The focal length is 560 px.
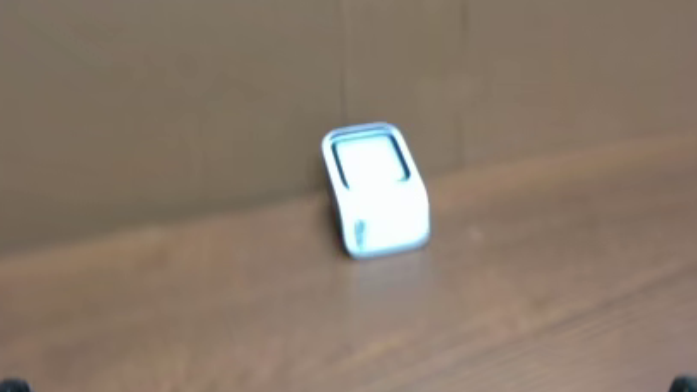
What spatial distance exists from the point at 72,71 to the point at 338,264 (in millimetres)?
335

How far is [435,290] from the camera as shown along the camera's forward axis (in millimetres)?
520

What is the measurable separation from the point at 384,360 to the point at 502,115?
0.382 m

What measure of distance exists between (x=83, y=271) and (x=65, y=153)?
0.132 meters

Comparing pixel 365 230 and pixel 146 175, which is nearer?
pixel 365 230

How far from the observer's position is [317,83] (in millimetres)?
627

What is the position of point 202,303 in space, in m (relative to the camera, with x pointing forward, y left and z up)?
(0.522, 0.138, -0.103)

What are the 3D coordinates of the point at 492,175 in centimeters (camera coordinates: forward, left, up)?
(69.6, -17.8, 2.5)

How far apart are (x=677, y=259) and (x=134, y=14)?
58.1cm

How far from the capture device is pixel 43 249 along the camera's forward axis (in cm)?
61.8

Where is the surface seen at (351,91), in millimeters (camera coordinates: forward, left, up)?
(641, -4, 119)

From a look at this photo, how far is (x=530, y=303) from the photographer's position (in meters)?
0.497

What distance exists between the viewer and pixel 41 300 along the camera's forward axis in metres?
0.541

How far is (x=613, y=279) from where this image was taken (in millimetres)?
517

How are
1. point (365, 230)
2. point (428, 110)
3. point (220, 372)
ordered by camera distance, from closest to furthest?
point (220, 372) < point (365, 230) < point (428, 110)

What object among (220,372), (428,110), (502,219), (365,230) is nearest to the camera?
(220,372)

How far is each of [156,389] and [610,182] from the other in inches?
21.50

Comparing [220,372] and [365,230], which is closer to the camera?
[220,372]

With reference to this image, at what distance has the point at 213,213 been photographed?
0.661 m

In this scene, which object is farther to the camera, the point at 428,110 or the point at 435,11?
the point at 428,110

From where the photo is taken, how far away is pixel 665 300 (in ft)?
1.611

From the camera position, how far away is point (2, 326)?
512 millimetres

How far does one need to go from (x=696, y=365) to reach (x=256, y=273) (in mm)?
388
